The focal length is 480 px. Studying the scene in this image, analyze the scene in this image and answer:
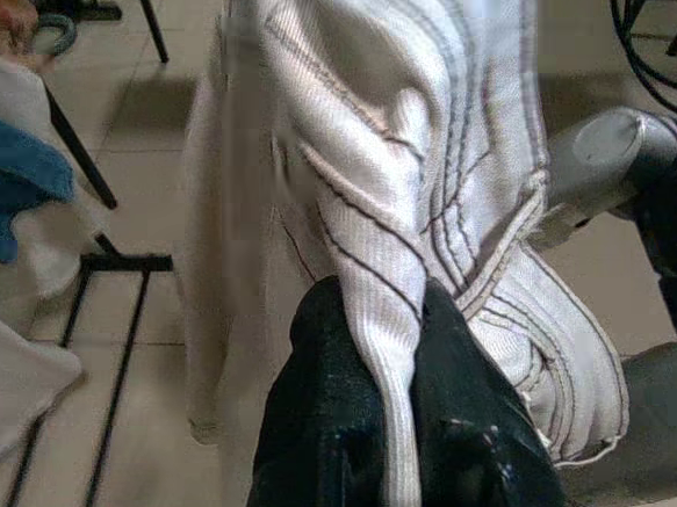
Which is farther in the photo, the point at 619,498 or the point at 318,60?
the point at 619,498

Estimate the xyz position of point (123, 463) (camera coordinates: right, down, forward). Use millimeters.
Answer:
(-407, 399, 886)

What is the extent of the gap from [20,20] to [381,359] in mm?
736

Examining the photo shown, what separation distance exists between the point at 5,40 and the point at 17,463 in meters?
0.766

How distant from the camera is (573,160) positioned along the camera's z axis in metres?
0.382

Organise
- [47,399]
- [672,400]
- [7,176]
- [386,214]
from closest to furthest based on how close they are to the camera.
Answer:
[386,214], [672,400], [7,176], [47,399]

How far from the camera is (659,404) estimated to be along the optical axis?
29.1 cm

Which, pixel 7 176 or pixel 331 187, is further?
pixel 7 176

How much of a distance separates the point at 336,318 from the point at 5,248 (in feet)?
2.368

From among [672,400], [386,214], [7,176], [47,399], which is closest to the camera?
[386,214]

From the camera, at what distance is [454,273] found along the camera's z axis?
10.9cm

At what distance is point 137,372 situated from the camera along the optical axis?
0.961 m

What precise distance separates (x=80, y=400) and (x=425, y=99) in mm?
1069

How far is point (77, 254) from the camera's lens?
87.2cm

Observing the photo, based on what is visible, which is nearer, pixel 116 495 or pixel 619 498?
pixel 619 498

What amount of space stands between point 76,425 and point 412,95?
1066mm

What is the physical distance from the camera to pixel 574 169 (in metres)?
0.380

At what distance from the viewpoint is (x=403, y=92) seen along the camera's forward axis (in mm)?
77

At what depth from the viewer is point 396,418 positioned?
5.9 centimetres

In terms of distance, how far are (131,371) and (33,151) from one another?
1.747 feet

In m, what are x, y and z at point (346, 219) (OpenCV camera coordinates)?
(0.001, -0.005, 0.069)

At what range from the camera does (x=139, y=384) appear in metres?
0.950

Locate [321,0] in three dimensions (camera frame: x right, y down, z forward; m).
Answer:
(-0.003, -0.042, 0.078)
